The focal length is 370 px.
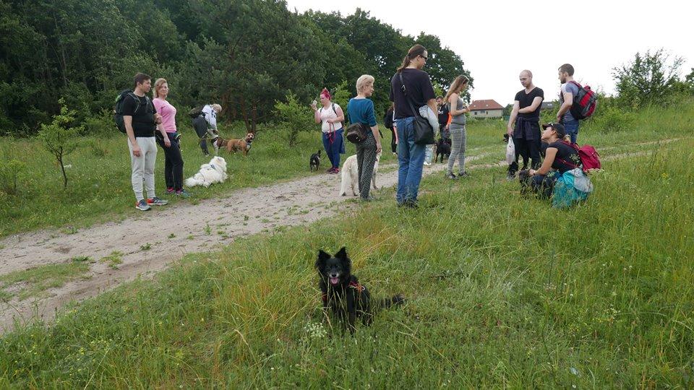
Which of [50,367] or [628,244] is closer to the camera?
[50,367]

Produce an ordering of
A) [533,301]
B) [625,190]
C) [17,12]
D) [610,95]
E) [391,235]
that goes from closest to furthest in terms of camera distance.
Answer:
[533,301] → [391,235] → [625,190] → [610,95] → [17,12]

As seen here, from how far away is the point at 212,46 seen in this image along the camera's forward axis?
14531mm

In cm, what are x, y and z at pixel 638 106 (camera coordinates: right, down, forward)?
(1342, -407, 1725)

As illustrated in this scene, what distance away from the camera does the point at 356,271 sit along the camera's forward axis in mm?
3342

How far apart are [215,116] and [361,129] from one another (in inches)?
318

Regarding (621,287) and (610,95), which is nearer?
(621,287)

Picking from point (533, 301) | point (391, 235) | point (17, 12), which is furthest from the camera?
point (17, 12)

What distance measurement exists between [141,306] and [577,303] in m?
3.26

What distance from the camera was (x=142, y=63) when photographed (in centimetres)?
2006

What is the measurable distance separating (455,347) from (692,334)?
1.47 m

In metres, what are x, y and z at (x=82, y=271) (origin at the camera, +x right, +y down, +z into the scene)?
(-2.80, 0.81, 3.97)

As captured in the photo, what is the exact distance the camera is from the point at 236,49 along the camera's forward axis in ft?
49.3

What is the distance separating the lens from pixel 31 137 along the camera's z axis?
15531 millimetres

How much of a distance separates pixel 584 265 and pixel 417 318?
1.64 meters

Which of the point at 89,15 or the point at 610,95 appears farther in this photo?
the point at 89,15

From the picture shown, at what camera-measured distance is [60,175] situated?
26.7 feet

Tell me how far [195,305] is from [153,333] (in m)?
0.42

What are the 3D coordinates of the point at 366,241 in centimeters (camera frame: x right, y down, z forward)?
(19, 47, 379)

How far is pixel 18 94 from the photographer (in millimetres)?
23281

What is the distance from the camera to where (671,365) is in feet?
7.22

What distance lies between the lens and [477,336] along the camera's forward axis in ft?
8.29

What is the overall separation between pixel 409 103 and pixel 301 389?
11.9 feet
